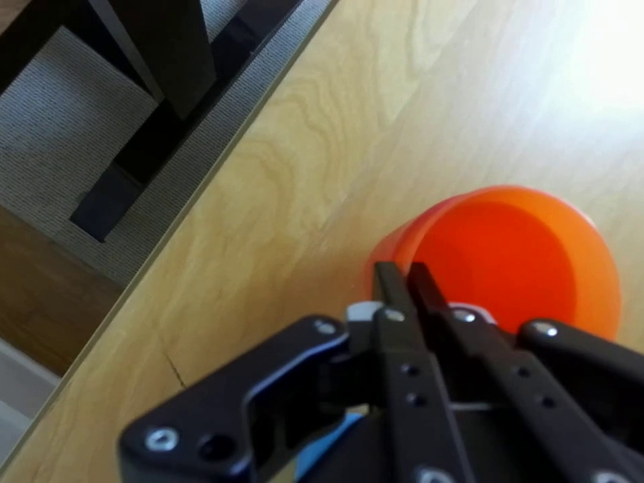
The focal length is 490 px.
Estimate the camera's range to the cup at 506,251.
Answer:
Approx. 0.208 m.
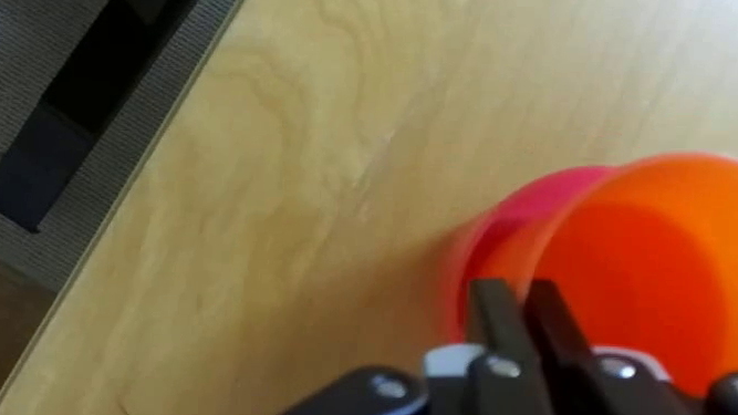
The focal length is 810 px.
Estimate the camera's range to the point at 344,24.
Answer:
Approx. 0.286 m.
